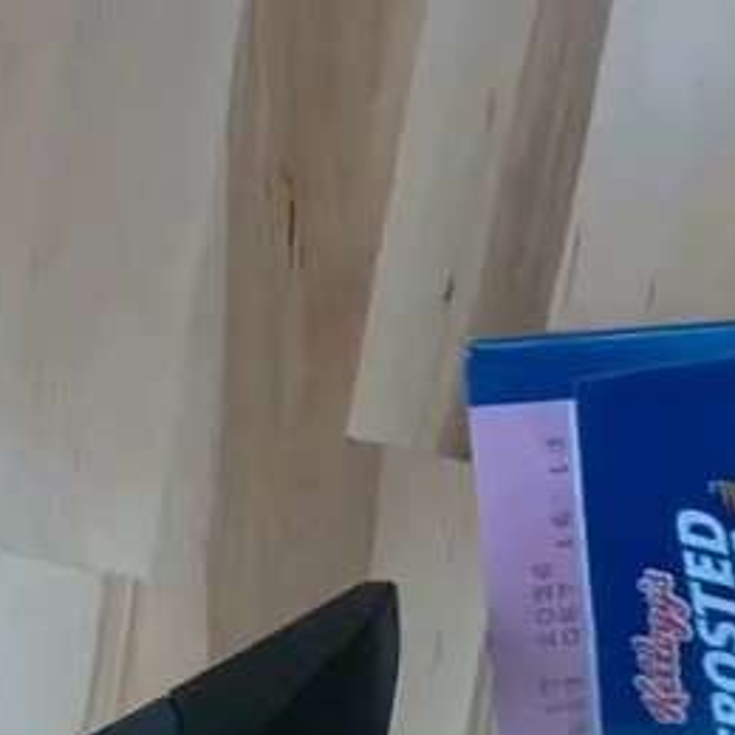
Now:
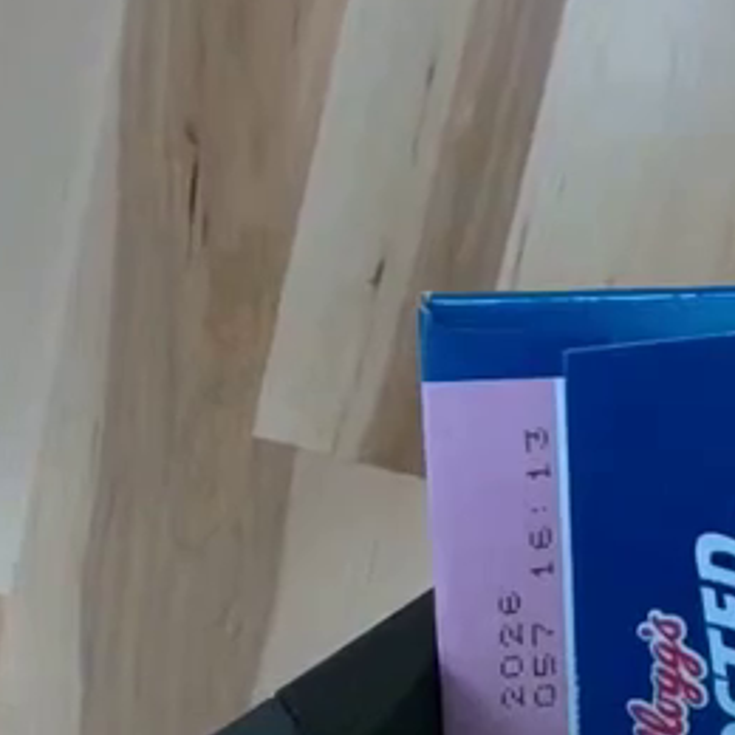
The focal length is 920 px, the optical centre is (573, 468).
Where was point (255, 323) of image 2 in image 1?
[346, 340]
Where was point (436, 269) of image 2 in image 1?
[500, 284]
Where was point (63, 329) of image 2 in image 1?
[185, 351]
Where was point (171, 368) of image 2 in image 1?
[276, 382]
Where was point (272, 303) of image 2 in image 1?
[360, 322]
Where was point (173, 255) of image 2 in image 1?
[275, 285]
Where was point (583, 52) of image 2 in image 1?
[621, 88]
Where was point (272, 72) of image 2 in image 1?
[354, 123]
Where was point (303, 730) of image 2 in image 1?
on the gripper
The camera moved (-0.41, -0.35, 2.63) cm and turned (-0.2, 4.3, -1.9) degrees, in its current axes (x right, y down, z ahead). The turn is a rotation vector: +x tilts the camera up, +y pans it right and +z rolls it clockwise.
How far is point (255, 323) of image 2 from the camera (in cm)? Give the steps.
Same point in image 1: (346, 340)
Lens distortion: small
Corrected for the turn = (346, 340) rotated by (0.2, -4.3, 1.9) degrees = (276, 325)
Parallax in x = 276 - 255 = 21 px
Pixels from centre = 276 - 573 = -297 px
Depth = (focal length * move right - pixels from centre * move ahead) / parallax = (920 * (-0.41) - (-297) * 2.63) / 21 = (-377.2 - (-781.11)) / 21 = 403.91 / 21 = 19.2 cm
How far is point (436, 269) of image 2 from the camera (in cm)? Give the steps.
Same point in image 1: (500, 284)
Lens distortion: small
Corrected for the turn = (500, 284) rotated by (0.2, -4.3, 1.9) degrees = (436, 276)
Parallax in y = 276 - 269 = 7 px, too small to triangulate
Depth: about 19.7 cm
